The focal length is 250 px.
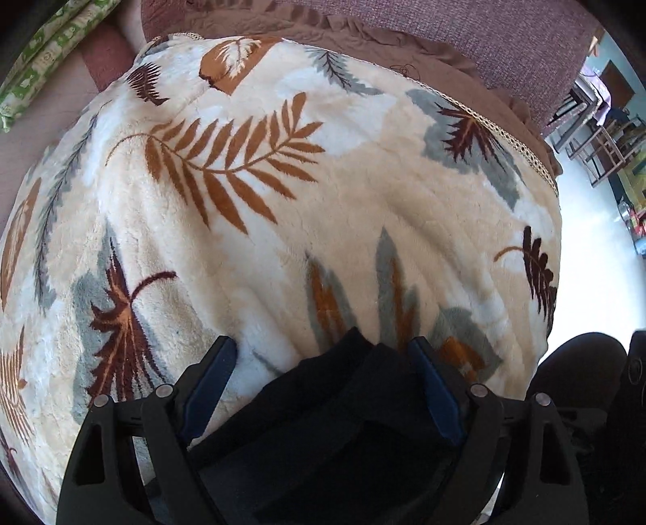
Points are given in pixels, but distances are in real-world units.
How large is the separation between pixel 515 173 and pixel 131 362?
33.3 centimetres

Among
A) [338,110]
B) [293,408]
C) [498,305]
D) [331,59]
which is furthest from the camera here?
[331,59]

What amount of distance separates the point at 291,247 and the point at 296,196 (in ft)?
0.111

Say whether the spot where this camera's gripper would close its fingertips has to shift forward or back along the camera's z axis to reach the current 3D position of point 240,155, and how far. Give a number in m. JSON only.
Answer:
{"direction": "forward", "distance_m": 0.026}

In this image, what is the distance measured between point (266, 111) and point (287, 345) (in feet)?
0.604

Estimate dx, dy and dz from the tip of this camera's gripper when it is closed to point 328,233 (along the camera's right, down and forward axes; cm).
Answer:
(0.4, -5.5, 0.7)

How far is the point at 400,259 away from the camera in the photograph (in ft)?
0.433

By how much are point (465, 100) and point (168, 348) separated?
0.351 meters

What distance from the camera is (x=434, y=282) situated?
12.8cm

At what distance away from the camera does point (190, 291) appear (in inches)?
4.22

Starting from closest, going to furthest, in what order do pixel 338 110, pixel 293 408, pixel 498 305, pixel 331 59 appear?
pixel 293 408 < pixel 498 305 < pixel 338 110 < pixel 331 59

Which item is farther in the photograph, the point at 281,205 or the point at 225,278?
the point at 281,205

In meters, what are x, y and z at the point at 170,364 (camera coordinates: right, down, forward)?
(-0.078, 0.048, 0.104)

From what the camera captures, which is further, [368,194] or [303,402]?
[368,194]

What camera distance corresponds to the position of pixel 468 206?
0.150 metres

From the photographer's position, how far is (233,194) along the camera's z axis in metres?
0.146

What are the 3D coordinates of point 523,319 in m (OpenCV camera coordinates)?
(0.142, 0.034, 0.130)

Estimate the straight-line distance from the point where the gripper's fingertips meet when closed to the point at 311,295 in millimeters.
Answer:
23

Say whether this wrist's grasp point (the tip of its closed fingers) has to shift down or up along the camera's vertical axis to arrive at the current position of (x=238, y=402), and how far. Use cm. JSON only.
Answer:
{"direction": "down", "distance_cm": 2.8}

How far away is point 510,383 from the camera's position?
11.7cm

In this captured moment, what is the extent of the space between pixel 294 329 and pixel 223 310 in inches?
1.40

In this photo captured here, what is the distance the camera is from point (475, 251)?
0.420ft

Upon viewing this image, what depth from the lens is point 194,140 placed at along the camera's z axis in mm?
161

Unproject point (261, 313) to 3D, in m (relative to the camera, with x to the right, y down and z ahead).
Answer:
(-0.028, 0.020, 0.112)

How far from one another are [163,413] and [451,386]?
95 mm

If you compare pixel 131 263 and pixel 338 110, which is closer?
pixel 131 263

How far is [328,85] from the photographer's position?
0.191 m
